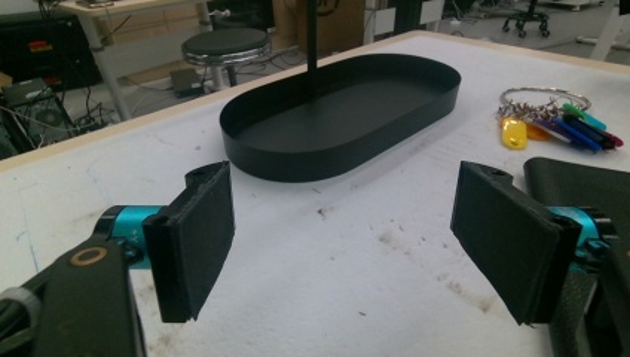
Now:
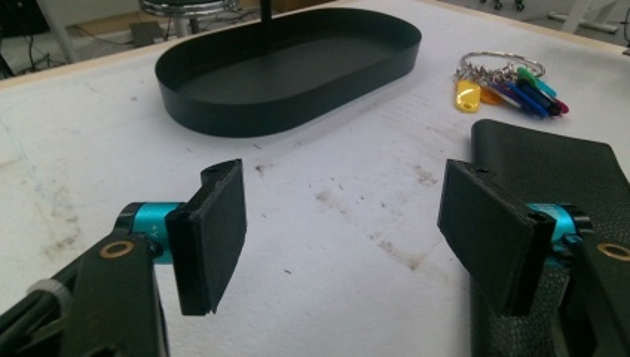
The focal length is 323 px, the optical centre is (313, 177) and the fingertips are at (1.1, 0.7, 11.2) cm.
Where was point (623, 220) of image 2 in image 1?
out of view
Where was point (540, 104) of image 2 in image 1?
[591, 139]
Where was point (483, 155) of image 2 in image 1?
[539, 193]
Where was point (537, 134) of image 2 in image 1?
[591, 170]
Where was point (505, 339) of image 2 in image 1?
out of view
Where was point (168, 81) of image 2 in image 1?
[229, 130]
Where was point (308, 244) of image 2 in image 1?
[378, 286]
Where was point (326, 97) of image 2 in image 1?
[377, 141]
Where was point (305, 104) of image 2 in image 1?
[357, 148]
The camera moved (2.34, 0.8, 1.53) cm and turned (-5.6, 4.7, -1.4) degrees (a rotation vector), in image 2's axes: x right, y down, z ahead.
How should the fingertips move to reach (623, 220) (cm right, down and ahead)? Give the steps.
Match in image 1: out of view, so can't triangulate
Depth ≈ 18.1 cm
Right of the camera ≈ 17.5 cm
Down from the camera ≈ 2.5 cm
From the fingertips = (right, down, depth) - fingertips = (17.5, 2.5, 18.1) - (1.1, 0.7, 11.2) = (16.4, 1.8, 6.9) cm
Between the fingers? no
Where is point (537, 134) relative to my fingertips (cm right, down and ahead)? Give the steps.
Match in image 1: (591, 170)
Lens distortion: small, but the point shifts too little to triangulate reliably
Depth ≈ 23.7 cm
Right of the camera ≈ 16.6 cm
Down from the camera ≈ -3.1 cm
From the fingertips = (right, down, depth) - fingertips = (16.6, -3.1, 23.7) - (1.1, 0.7, 11.2) = (15.5, -3.8, 12.5) cm
Between the fingers? no
